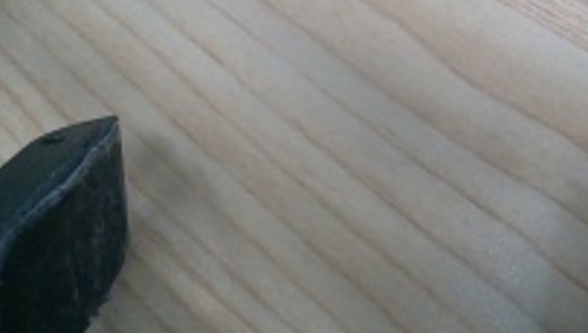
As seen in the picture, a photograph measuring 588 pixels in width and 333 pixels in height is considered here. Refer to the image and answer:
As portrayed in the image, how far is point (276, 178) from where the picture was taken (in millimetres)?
124

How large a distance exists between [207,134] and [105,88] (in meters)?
0.026

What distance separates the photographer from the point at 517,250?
0.116m

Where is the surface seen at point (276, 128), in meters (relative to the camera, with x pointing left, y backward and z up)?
(0.003, -0.127, 0.008)

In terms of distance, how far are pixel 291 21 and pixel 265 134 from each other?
0.027 m

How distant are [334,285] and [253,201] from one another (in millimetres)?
23

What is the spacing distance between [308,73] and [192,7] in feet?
0.104

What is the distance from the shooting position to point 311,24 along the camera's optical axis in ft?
0.442

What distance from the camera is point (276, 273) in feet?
0.390

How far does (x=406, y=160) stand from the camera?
4.83 inches

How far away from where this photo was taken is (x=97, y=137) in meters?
0.094

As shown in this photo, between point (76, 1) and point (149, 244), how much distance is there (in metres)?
0.061

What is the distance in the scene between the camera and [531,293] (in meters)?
0.113

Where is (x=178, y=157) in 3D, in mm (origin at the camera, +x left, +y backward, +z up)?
(23, -129, 2)

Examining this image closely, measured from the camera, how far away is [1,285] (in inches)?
2.74

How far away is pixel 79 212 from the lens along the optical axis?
0.086 metres

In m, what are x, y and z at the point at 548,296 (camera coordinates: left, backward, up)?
(-0.046, -0.113, -0.023)

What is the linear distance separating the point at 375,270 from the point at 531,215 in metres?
0.031
